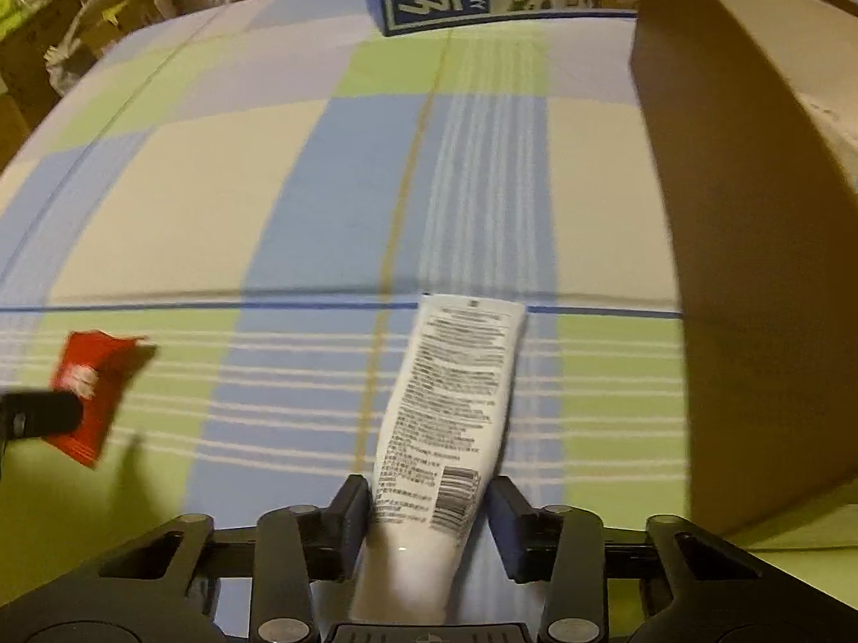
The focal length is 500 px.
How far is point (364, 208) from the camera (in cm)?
24.4
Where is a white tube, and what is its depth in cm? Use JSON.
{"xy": [453, 402], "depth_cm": 16.1}
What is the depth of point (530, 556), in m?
0.097
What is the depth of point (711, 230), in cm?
16.4
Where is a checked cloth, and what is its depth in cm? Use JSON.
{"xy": [165, 211], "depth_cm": 26.1}
